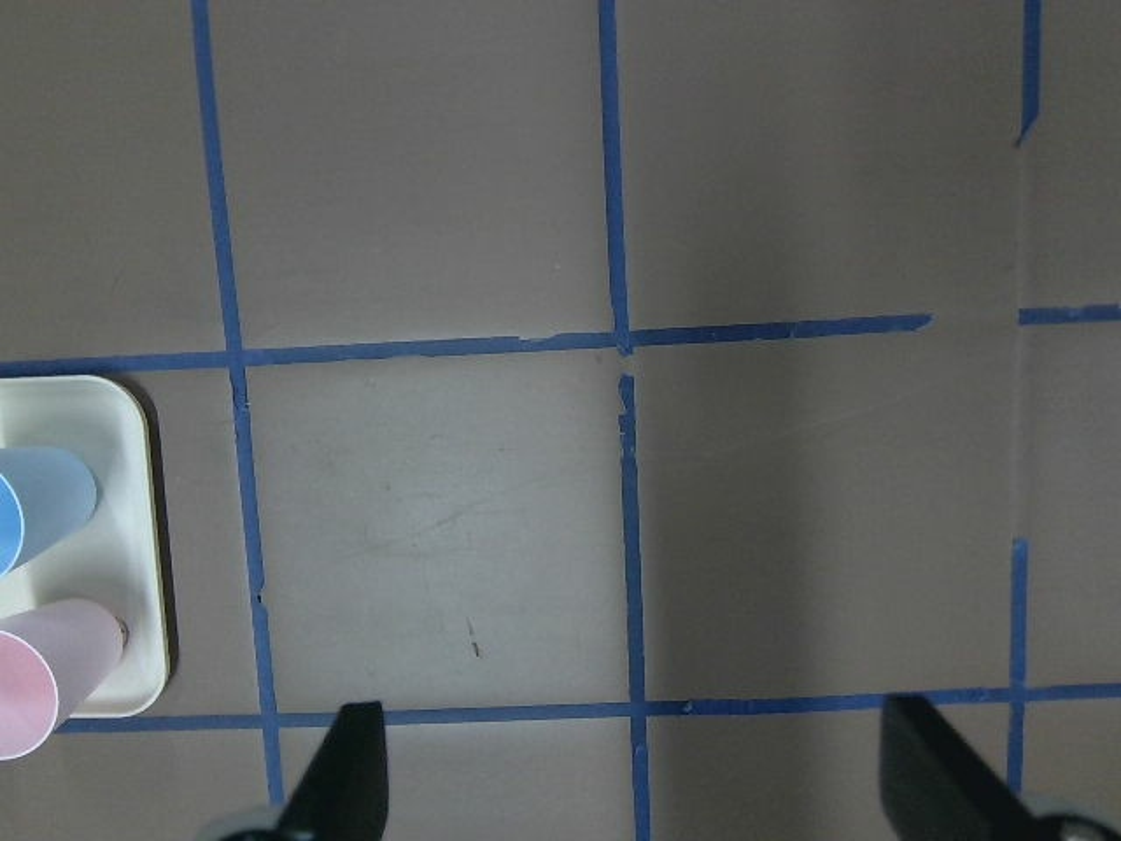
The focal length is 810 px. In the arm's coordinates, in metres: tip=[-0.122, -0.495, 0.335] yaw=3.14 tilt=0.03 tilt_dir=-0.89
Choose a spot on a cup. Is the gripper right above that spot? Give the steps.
Cup: at (60, 647)
Spot straight below the gripper: (601, 467)
Offset right in the picture ≈ -0.309 m
Offset up in the picture ≈ -0.088 m
Picture right, in the arm's axes = (cos(yaw), sin(yaw)) = (cos(3.14), sin(3.14)) = (-1.000, 0.002)
Picture up, in the arm's axes = (-sin(yaw), cos(yaw)) = (-0.002, -1.000)
Move = offset right × picture right + offset up × picture up = -0.309 × (-1.000, 0.002) + (-0.088) × (-0.002, -1.000) = (0.309, 0.087) m
New position = tip + move = (-0.122, -0.495) + (0.309, 0.087) = (0.187, -0.408) m
Distance to move = √(0.309² + 0.087²) = 0.321 m
Lined up (within 0.02 m)? 0.321 ≥ 0.02, so no
